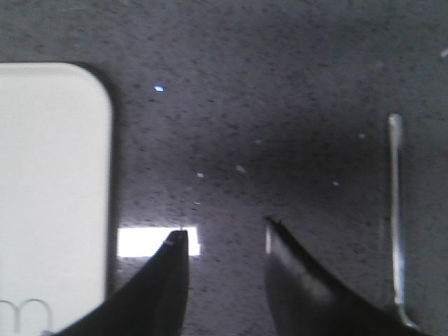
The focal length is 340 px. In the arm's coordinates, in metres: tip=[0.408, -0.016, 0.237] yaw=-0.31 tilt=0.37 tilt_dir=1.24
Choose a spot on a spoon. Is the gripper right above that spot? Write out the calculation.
Spoon: pixel (395, 209)
Going straight down, the gripper lands at: (228, 208)
Gap right in the picture ~ 0.117 m
Gap up in the picture ~ -0.005 m
Picture right, in the arm's axes = (cos(yaw), sin(yaw)) = (cos(-0.31), sin(-0.31)) = (0.952, -0.305)
Picture up, in the arm's axes = (-sin(yaw), cos(yaw)) = (0.305, 0.952)
Move = gap right * picture right + gap up * picture up = 0.117 * (0.952, -0.305) + (-0.005) * (0.305, 0.952) = (0.110, -0.040) m
Target = tip + move = (0.408, -0.016) + (0.110, -0.040) = (0.518, -0.056) m
Length of the move = sqrt(0.110**2 + (-0.040)**2) = 0.117 m
Lined up (within 0.02 m)? 0.117 >= 0.02, so no
